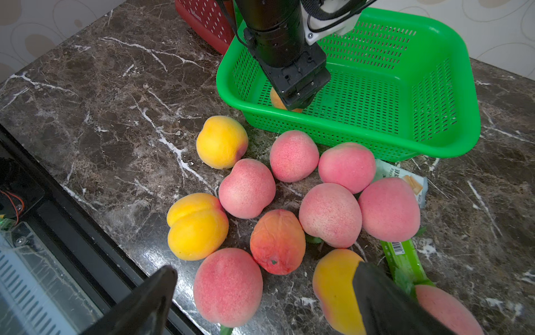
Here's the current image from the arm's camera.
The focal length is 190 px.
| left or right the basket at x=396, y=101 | right |
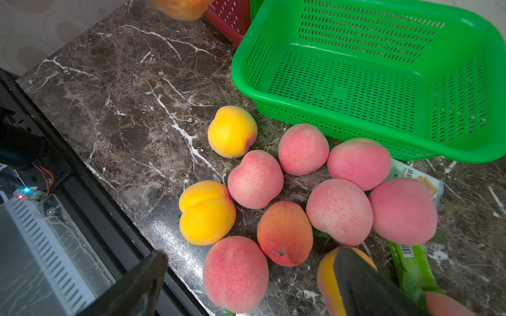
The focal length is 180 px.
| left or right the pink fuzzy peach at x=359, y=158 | right |
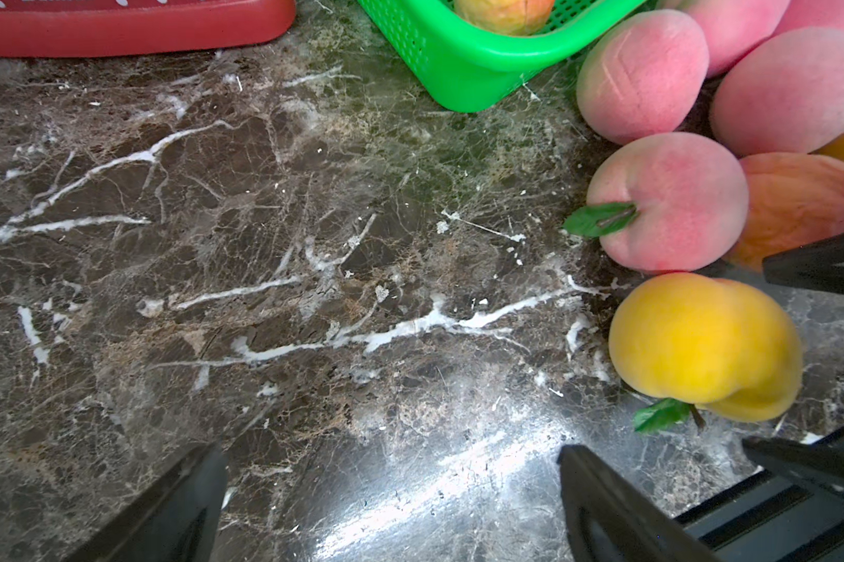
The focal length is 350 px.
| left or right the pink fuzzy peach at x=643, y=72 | right |
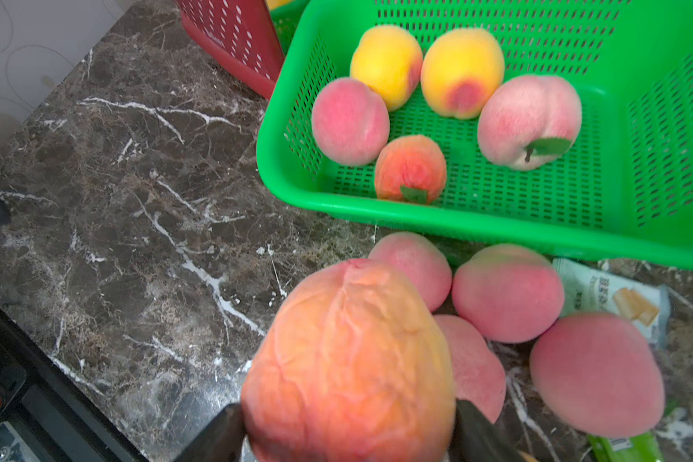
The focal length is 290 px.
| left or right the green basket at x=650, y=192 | right |
